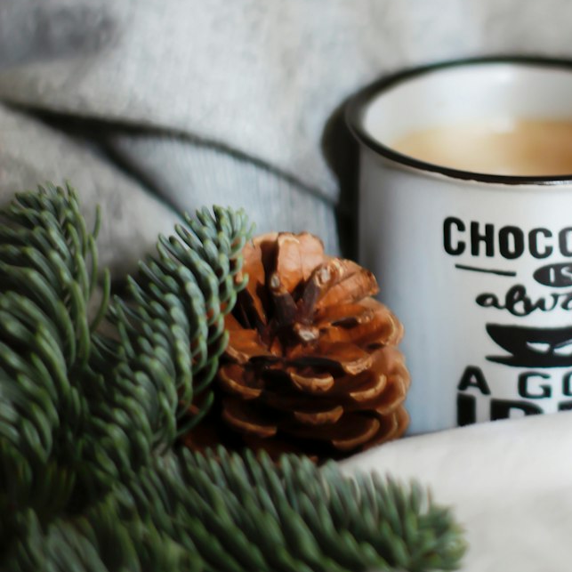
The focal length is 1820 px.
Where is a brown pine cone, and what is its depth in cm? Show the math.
Location: (306, 358)
Edge pixels: (306, 235), (306, 454)
Size in the image = 454 - 235 = 219 px
Physical size: about 5.0 cm
Distance = focal length * physical size / size in the image = 1820 * 5.0 / 219 = 41.6 cm
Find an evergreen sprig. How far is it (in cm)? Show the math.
Location: (298, 522)
Edge pixels: (138, 498), (463, 546)
Size in the image = sqrt((463 - 138)^2 + (546 - 498)^2) = 329 px
Physical size: about 6.5 cm
Distance = focal length * physical size / size in the image = 1820 * 6.5 / 329 = 36.0 cm
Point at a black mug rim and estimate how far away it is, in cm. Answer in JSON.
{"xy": [532, 61], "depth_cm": 50.1}
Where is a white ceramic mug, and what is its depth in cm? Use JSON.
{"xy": [553, 240], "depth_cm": 43.6}
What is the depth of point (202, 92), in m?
0.45
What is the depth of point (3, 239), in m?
0.40
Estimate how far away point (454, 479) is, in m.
0.40
